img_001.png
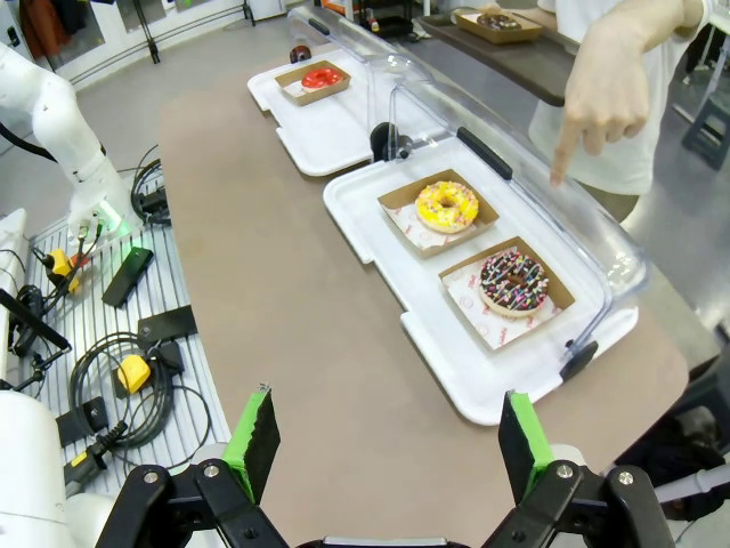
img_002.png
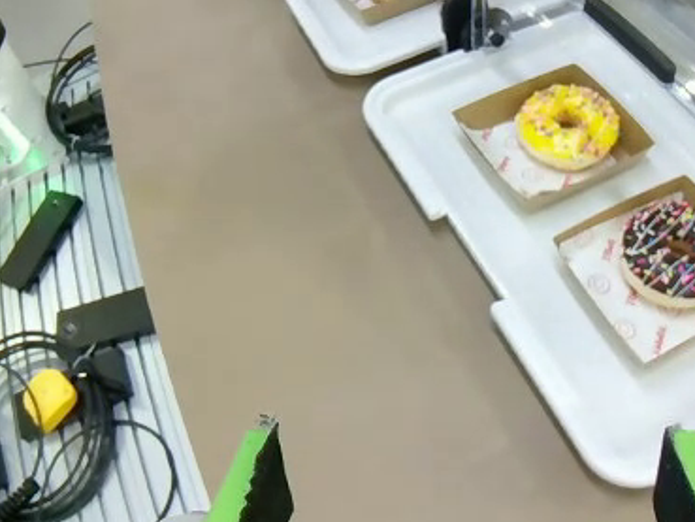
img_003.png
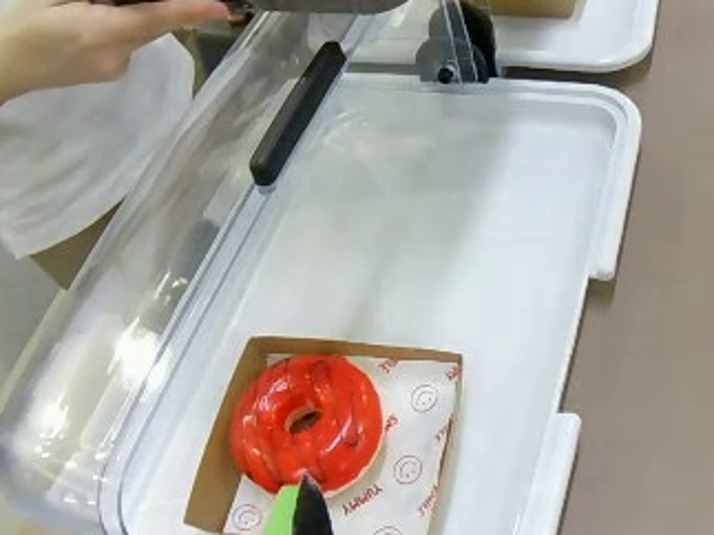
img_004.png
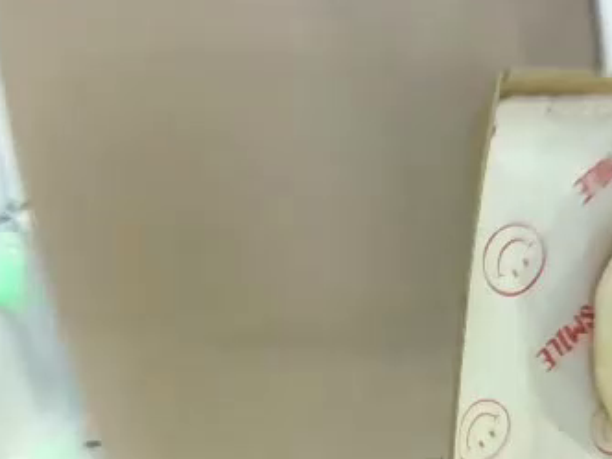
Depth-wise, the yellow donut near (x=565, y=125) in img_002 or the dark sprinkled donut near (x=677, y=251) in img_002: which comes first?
dark sprinkled donut
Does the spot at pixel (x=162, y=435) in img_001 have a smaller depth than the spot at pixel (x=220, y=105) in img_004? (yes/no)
No.
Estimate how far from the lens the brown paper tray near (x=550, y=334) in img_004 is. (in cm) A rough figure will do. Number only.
15
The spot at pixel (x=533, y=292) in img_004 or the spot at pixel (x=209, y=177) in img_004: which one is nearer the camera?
spot at pixel (x=533, y=292) in img_004
